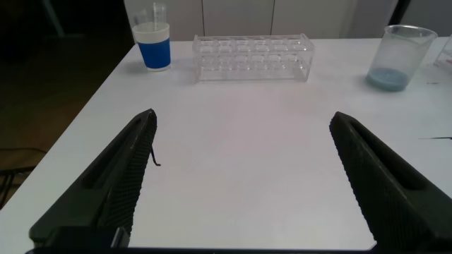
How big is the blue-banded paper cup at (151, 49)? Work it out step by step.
Real size ≈ 10.3 cm
Edge pixels: (150, 22), (152, 70)
Size in pixels = √((152 − 150)² + (70 − 22)²) = 48 px
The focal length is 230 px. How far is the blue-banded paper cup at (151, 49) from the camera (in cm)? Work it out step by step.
Distance from the camera = focal length × real size / size in pixels = 230 × 10.3 / 48 = 49.4 cm
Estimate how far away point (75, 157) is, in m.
0.329
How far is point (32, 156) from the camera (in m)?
1.349
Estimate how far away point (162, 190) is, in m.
0.286
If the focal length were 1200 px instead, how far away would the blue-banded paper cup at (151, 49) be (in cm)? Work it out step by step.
Distance from the camera = focal length × real size / size in pixels = 1200 × 10.3 / 48 = 257.5 cm
